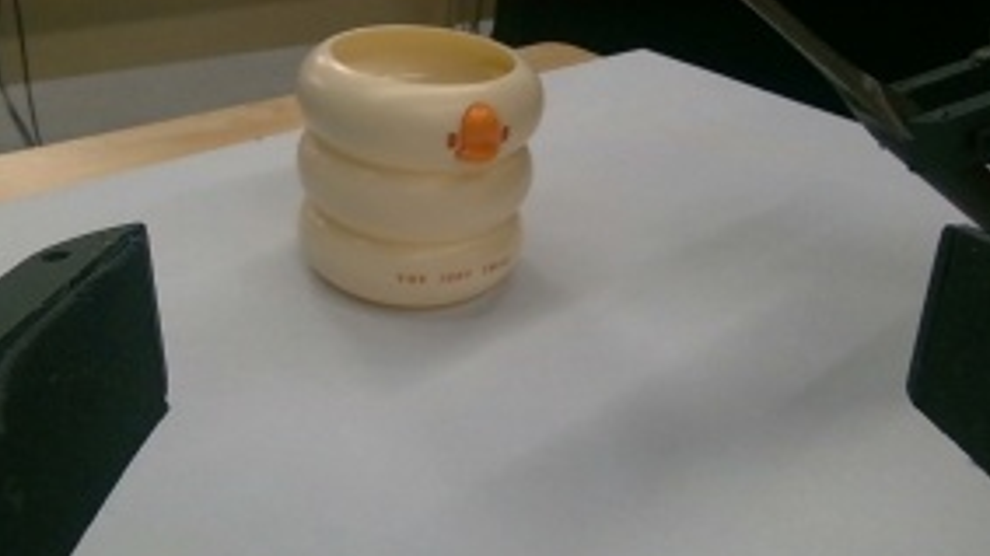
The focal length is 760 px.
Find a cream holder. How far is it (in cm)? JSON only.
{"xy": [414, 92], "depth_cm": 28.1}
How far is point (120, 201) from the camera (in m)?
0.40
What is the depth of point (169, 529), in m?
0.23
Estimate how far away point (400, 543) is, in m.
0.23
